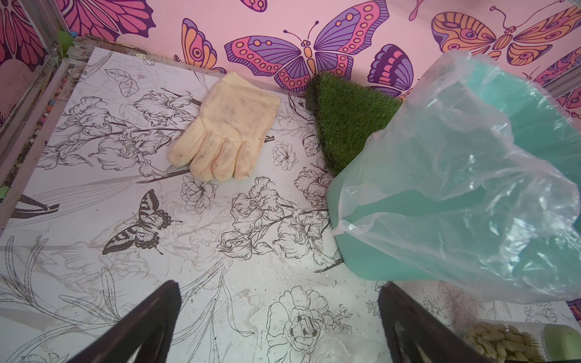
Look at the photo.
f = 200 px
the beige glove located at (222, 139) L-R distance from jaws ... Left 10.5 cm
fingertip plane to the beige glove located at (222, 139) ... 29.9 cm
